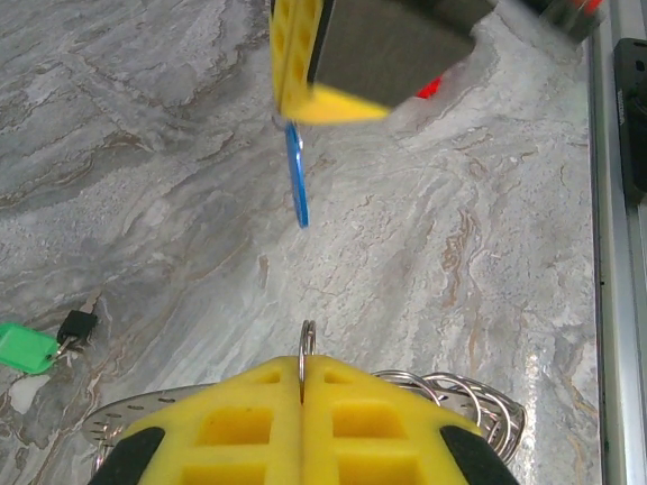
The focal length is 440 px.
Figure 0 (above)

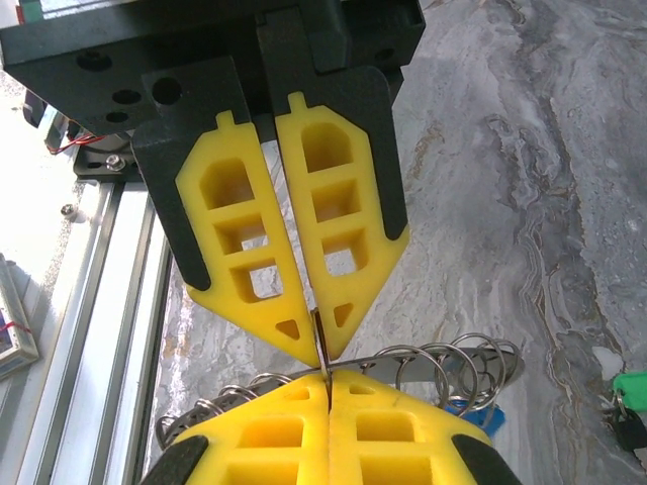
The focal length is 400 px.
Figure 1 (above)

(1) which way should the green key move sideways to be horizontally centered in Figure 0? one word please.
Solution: Right.
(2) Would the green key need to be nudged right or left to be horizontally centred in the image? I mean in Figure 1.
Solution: Left.
